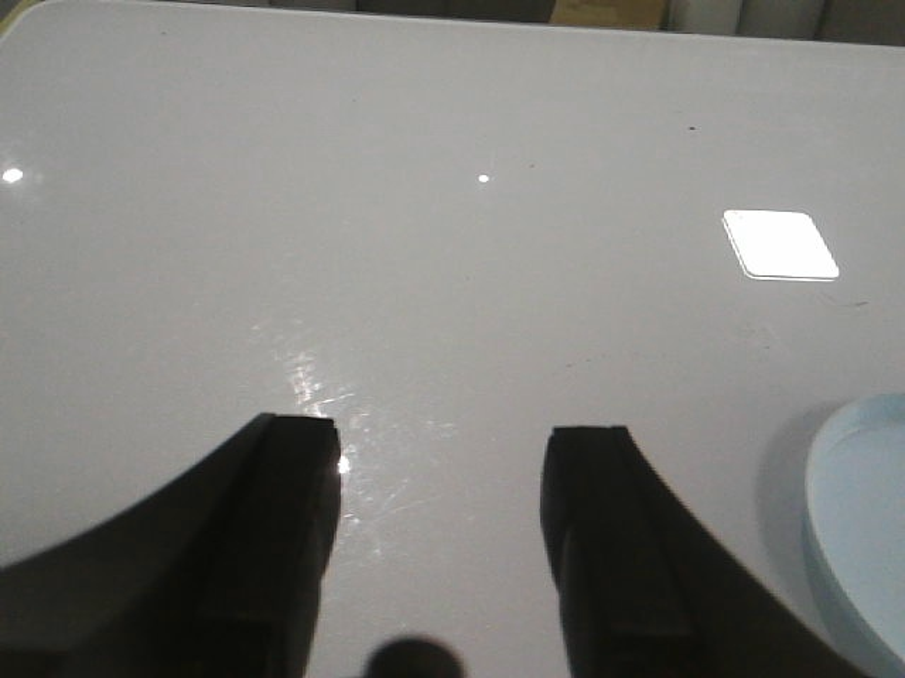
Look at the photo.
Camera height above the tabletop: 334 mm.
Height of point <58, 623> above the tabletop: 266 mm.
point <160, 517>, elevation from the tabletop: 254 mm.
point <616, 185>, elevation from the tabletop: 0 mm.
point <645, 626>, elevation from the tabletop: 260 mm.
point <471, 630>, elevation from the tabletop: 0 mm.
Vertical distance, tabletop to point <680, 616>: 259 mm.
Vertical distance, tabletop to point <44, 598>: 264 mm.
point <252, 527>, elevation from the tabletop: 248 mm.
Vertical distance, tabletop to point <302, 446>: 241 mm.
